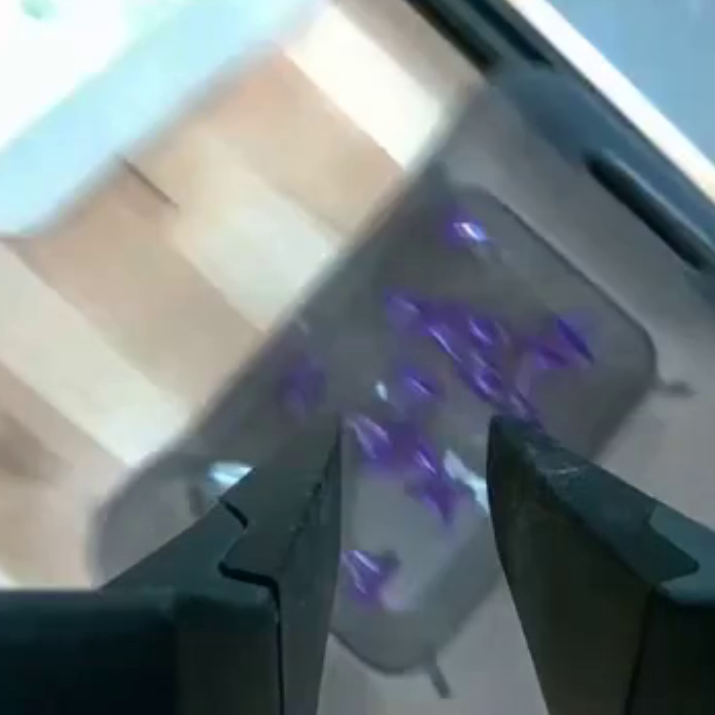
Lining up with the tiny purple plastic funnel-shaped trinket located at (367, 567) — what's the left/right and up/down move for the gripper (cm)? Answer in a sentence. The end effector points straight at the tiny purple plastic funnel-shaped trinket located at (367, 567) after shifting 1.0 cm to the left and 11.7 cm down.
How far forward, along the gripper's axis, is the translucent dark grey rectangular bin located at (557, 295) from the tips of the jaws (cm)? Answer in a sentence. For the fingertips to be even with the translucent dark grey rectangular bin, the arm must advance 16.4 cm.
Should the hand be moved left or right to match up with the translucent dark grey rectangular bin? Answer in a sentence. Relative to my fingers, the translucent dark grey rectangular bin is on my right.
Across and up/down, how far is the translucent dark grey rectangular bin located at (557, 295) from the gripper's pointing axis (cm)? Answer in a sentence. Aligning the claw with the translucent dark grey rectangular bin located at (557, 295) in the tool frame takes 6.6 cm to the right and 2.2 cm down.
